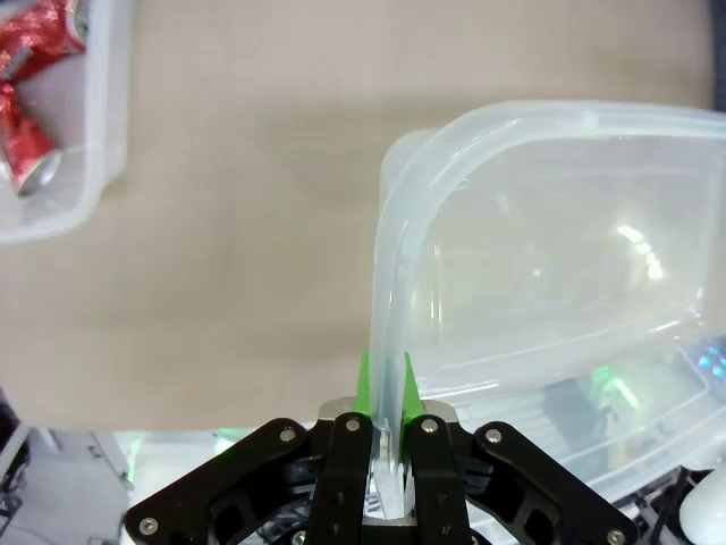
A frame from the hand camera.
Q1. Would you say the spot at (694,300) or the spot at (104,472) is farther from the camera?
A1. spot at (104,472)

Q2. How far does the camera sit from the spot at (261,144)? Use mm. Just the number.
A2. 307

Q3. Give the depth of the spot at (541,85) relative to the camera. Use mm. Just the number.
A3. 318

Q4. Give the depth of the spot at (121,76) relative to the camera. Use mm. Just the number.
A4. 266

